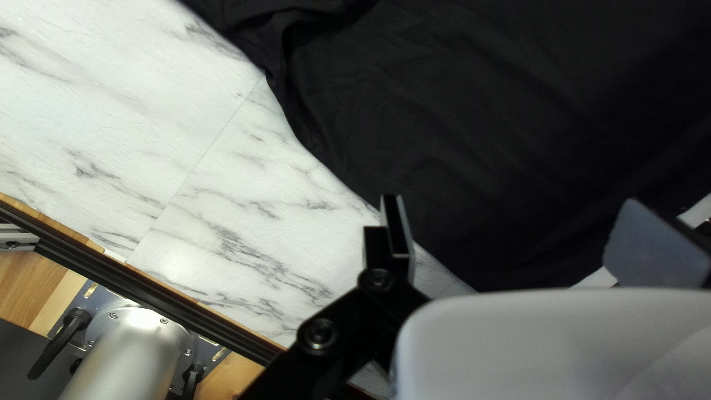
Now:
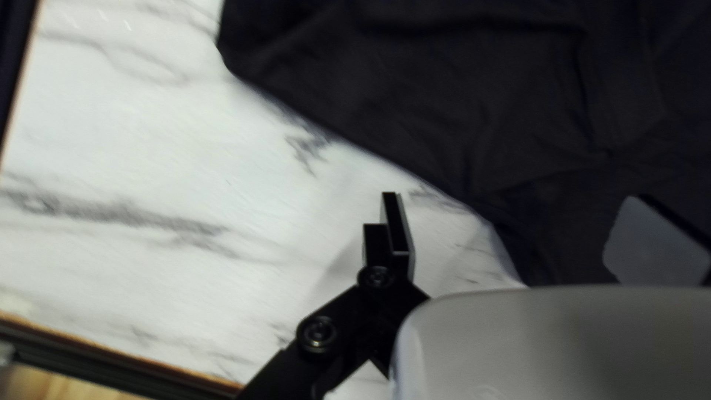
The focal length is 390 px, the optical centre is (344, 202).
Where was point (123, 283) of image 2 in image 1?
out of view
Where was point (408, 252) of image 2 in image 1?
on the gripper
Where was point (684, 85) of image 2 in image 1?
out of view
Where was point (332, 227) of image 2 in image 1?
[116, 52]
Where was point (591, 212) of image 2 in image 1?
[358, 79]
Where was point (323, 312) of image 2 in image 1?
on the gripper
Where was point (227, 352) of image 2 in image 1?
[28, 176]
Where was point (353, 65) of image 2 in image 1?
out of view
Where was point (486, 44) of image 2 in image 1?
out of view
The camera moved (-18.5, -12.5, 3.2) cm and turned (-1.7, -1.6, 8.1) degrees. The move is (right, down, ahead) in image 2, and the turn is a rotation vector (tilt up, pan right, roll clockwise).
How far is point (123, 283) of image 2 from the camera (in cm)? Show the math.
In image 1: out of view, so can't triangulate
Estimated depth ≈ 29.5 cm
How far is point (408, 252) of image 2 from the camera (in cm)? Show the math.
In image 1: it moves with the camera, so can't triangulate
Estimated depth ≈ 11.1 cm
